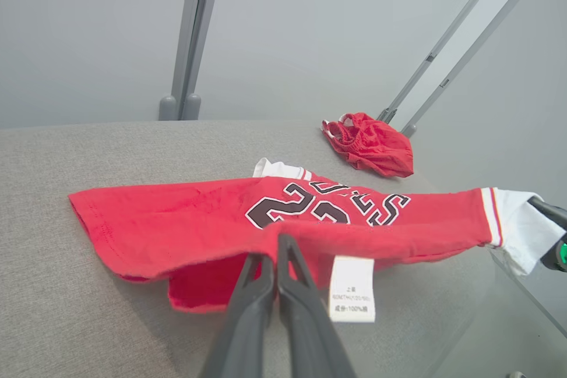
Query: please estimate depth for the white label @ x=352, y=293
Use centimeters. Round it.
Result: I'd say 14 cm.
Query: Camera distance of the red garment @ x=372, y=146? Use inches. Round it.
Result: The red garment @ x=372, y=146 sits about 23 in away.
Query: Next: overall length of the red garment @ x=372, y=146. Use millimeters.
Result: It measures roughly 198 mm.
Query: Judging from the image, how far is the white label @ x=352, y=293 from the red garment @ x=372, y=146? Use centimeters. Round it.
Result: Close to 49 cm.
